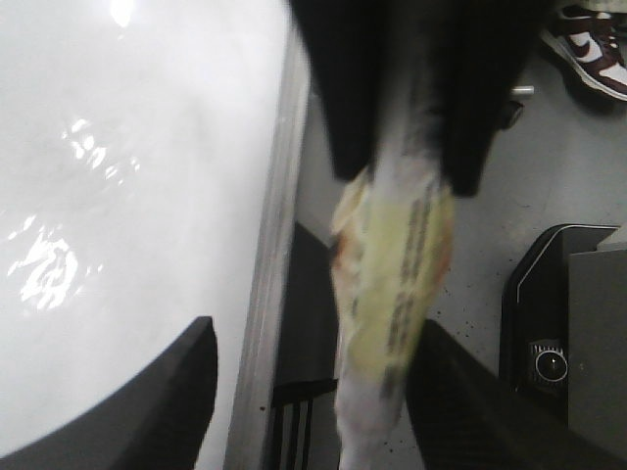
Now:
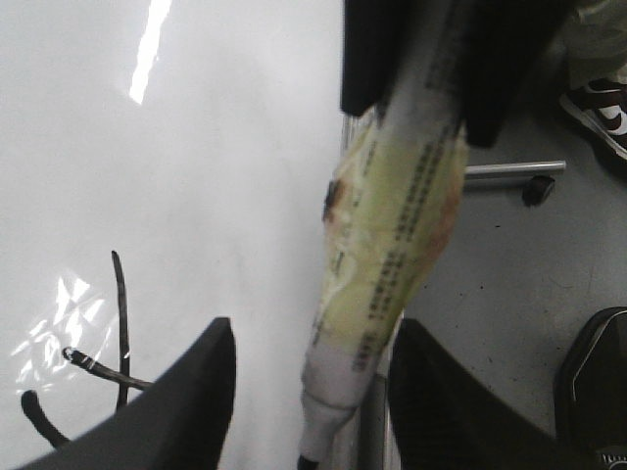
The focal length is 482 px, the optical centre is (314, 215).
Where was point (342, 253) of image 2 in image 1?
moved
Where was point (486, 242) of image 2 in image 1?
hidden
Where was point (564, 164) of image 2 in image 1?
[532, 90]
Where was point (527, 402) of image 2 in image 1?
[479, 306]
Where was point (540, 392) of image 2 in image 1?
[491, 297]
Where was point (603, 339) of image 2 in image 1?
[549, 249]
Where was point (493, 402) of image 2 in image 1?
on the gripper
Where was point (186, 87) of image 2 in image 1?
out of view
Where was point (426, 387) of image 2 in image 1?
on the gripper
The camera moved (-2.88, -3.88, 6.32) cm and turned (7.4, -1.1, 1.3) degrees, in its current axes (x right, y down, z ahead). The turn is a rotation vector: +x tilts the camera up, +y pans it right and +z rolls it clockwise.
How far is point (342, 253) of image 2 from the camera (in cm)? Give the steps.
Match in image 1: it moved, so can't triangulate
Depth: about 9.4 cm
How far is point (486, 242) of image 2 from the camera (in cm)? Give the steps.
Match in image 1: hidden, so can't triangulate
Depth: about 105.1 cm
